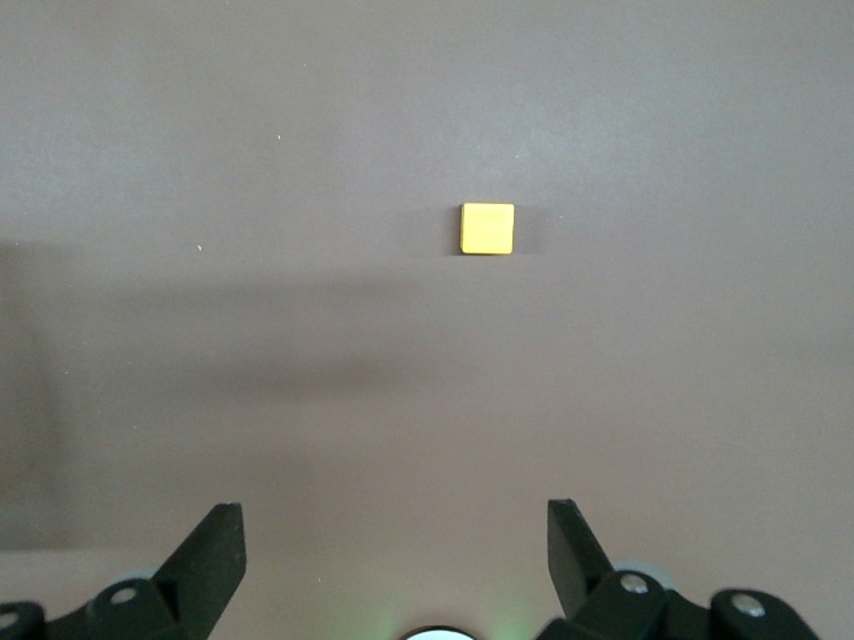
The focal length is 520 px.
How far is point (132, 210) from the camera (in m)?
0.569
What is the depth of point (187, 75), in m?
0.537
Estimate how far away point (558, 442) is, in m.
0.619
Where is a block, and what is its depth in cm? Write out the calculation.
Position in the image: (487, 223)
Edges: (462, 228), (513, 228)
Apparent size = 513 - 462 = 51 px
True size ≈ 5.3 cm
Distance from the camera = focal length × true size / apparent size = 520 × 5.3 / 51 = 54.0 cm
